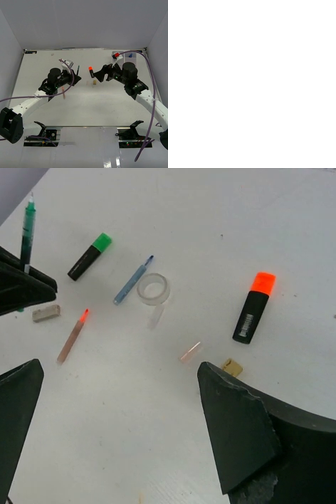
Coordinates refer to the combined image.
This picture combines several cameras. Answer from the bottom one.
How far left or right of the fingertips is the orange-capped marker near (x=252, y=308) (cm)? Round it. 17 cm to the right
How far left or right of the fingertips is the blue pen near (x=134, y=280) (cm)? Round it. 1 cm to the right
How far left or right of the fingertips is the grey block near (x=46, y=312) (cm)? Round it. 15 cm to the left
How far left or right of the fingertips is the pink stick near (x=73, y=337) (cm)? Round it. 10 cm to the left
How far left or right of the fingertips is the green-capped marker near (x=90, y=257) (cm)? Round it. 7 cm to the left
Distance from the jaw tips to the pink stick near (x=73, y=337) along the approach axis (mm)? about 221 mm
